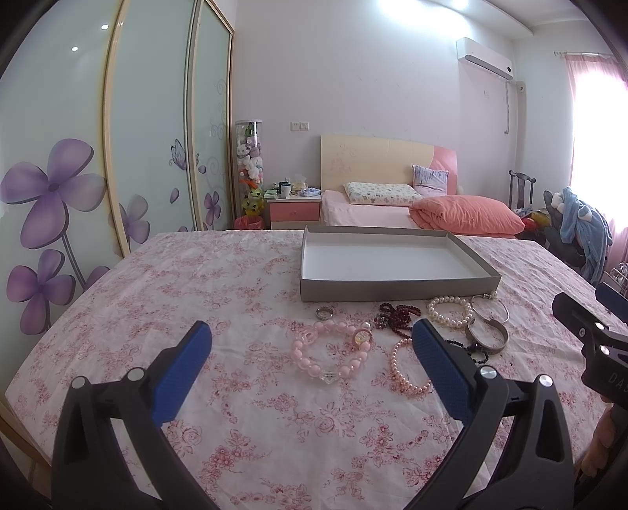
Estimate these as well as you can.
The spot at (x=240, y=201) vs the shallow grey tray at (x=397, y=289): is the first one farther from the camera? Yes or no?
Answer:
yes
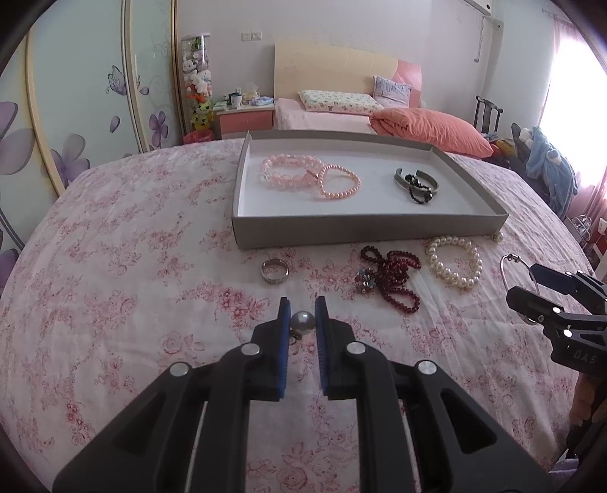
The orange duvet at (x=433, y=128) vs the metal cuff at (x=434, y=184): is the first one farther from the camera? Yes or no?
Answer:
yes
